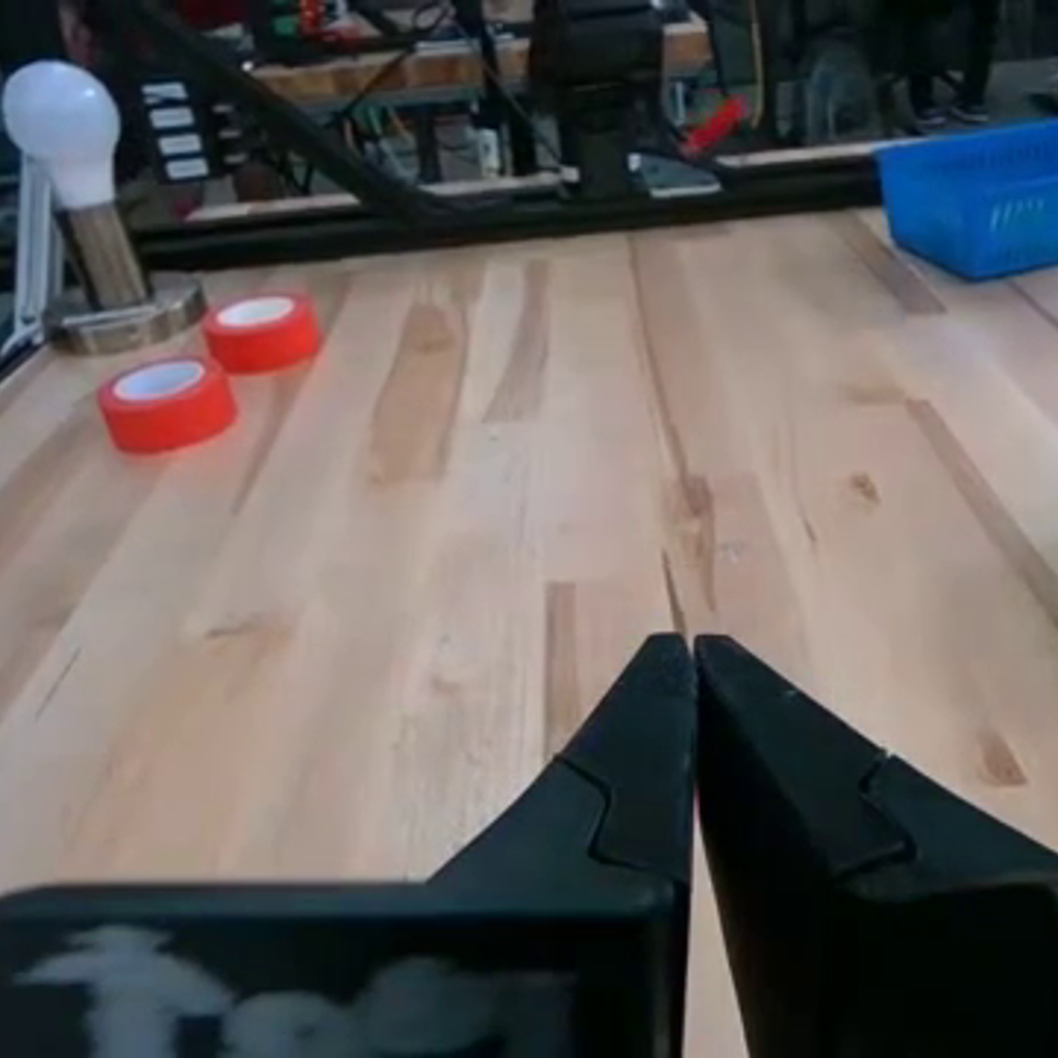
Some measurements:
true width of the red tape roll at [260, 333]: 0.056 m.
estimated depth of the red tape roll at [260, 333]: 0.514 m.
